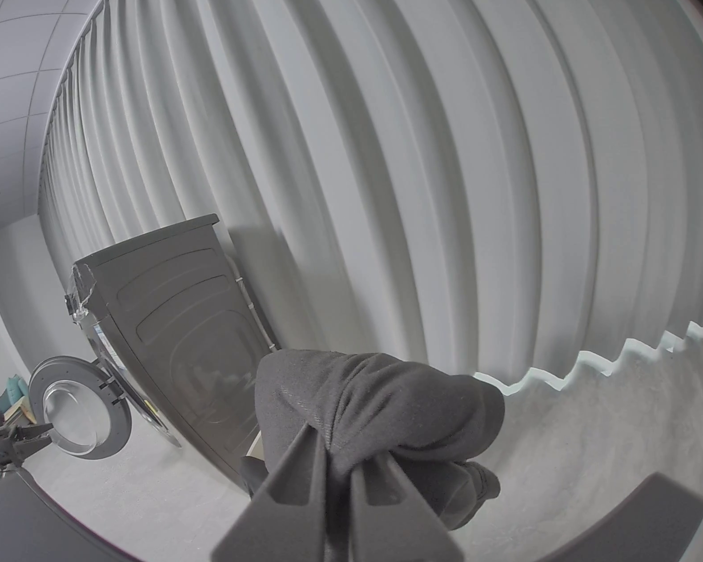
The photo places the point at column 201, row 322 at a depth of 20.4 inches.
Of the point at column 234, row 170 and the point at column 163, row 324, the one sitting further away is the point at column 234, row 170.
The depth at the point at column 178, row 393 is 16.2 inches.
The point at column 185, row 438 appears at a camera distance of 15.5 inches.
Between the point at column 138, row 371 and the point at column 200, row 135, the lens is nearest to the point at column 138, row 371.
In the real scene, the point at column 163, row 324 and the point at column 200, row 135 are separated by 25.3 inches, point to point.
